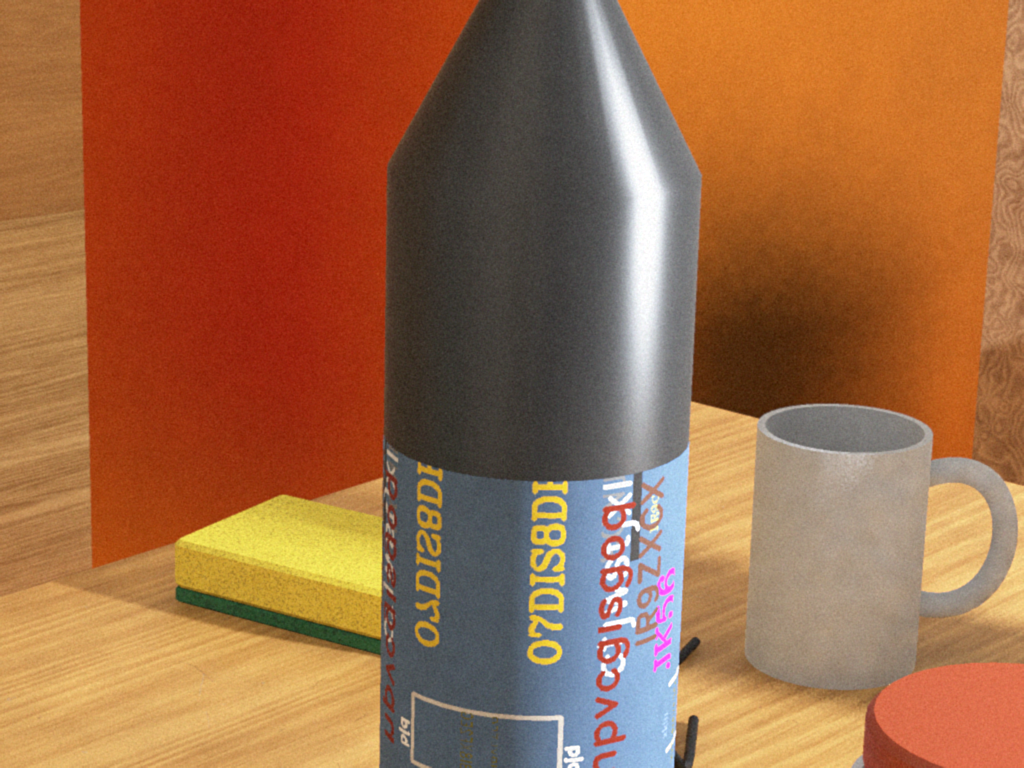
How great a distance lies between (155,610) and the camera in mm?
991

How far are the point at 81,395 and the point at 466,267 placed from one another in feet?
9.334

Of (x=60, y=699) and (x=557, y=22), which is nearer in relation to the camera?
(x=557, y=22)

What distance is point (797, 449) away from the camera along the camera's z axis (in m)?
0.913

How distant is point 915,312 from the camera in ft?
7.390

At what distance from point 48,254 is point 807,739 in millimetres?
3514

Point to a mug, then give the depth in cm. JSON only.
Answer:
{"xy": [853, 544], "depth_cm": 91.5}

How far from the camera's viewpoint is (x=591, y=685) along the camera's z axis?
27.06 inches

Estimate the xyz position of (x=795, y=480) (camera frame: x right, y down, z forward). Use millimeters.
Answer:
(105, 36, 916)

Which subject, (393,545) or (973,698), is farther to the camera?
(393,545)

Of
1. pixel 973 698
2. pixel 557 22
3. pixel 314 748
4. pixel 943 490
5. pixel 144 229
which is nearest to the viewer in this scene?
pixel 973 698

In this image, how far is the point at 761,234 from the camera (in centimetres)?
203.8

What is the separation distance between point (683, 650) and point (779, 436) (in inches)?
3.59

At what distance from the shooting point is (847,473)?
2.978ft

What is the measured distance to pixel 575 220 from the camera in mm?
649

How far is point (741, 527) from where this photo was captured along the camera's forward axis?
1108 mm

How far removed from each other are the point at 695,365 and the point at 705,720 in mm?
1115

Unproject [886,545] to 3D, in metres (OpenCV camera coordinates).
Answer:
(0.140, 0.060, 0.918)
